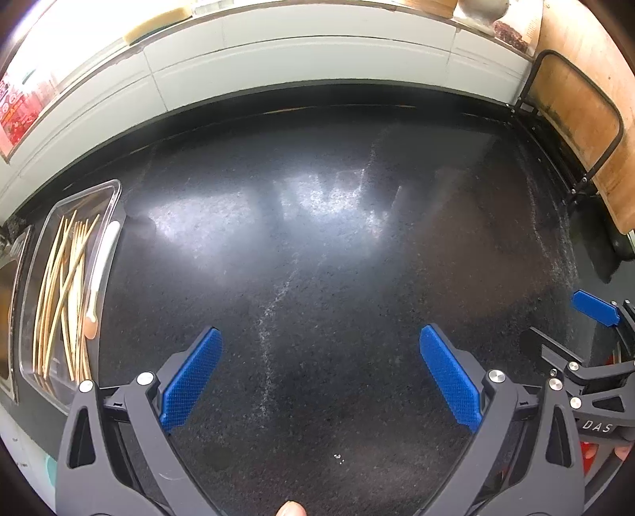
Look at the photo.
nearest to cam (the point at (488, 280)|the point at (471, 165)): The point at (488, 280)
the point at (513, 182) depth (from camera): 0.270 m
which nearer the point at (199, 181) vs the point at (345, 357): The point at (345, 357)
